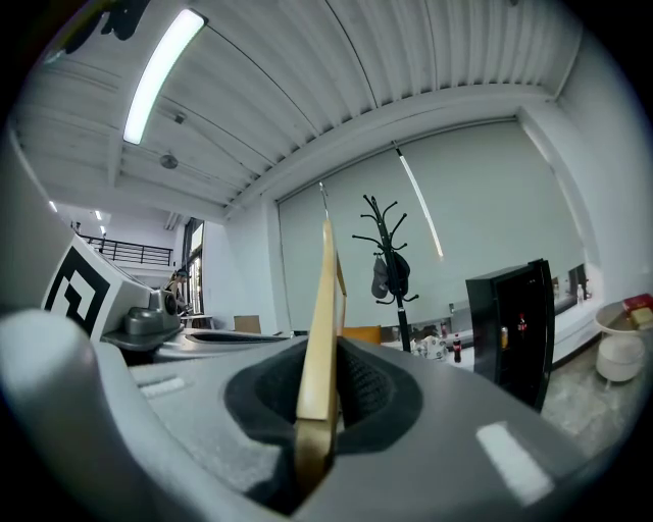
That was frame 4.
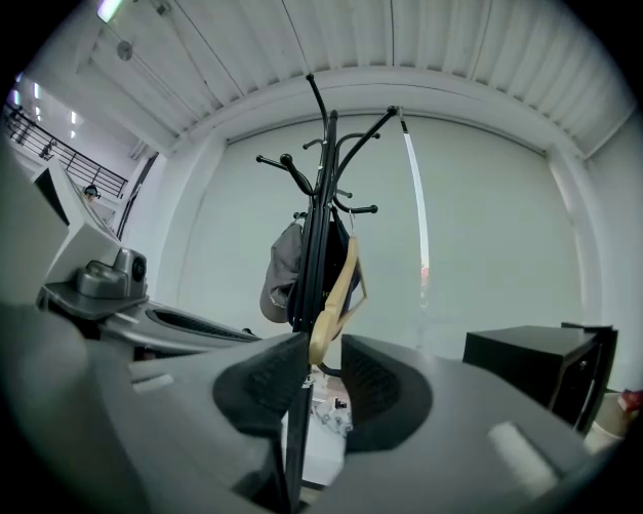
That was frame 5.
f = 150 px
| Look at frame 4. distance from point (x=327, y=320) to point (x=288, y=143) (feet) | 7.1 |
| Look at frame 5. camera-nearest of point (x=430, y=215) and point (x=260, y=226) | point (x=430, y=215) |
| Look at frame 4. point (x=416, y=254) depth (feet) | 4.1 |
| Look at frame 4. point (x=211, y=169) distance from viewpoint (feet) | 5.3 |
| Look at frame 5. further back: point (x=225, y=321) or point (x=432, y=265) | point (x=225, y=321) |
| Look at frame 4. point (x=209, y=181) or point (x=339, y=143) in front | point (x=339, y=143) |
